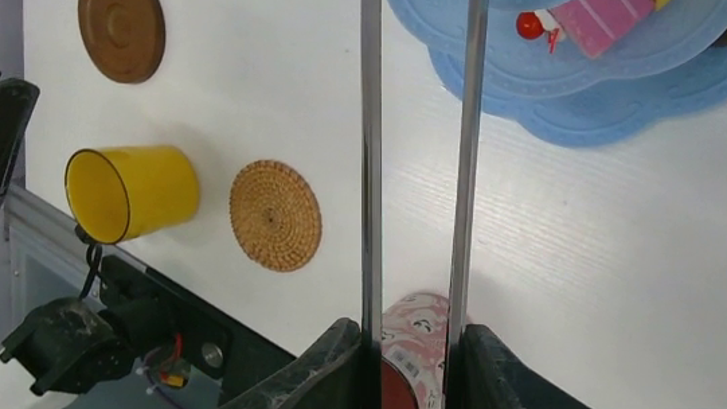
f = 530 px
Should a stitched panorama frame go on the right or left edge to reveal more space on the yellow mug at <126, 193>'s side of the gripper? left
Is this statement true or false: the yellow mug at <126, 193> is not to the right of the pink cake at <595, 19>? true
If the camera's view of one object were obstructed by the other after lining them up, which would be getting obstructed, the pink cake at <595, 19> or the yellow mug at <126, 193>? the yellow mug
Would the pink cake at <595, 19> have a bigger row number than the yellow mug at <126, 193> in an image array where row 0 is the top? no
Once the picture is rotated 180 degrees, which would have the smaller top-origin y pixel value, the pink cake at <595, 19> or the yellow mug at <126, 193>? the yellow mug
